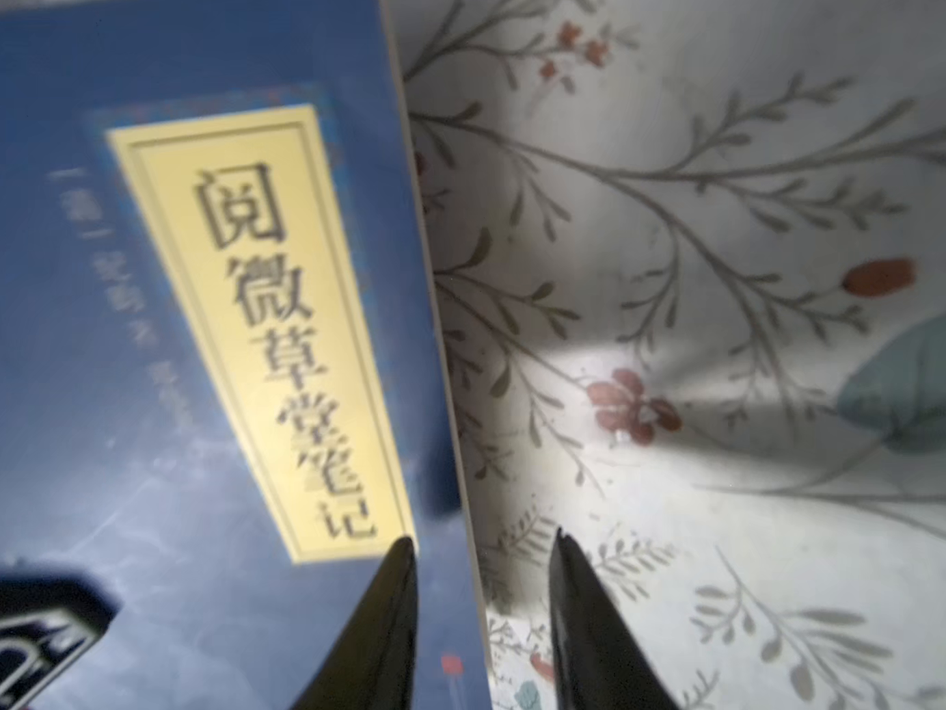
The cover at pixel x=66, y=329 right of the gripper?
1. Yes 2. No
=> 2
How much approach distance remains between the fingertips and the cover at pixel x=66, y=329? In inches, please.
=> 0.4 inches
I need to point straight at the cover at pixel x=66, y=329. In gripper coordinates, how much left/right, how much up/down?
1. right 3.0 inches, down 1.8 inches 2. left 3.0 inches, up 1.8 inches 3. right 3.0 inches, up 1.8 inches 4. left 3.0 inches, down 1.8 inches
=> 2
